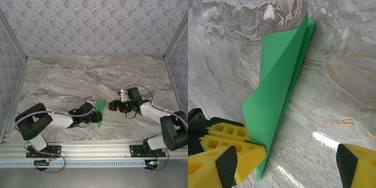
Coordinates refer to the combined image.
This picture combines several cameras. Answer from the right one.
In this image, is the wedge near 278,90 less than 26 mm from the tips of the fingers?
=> no
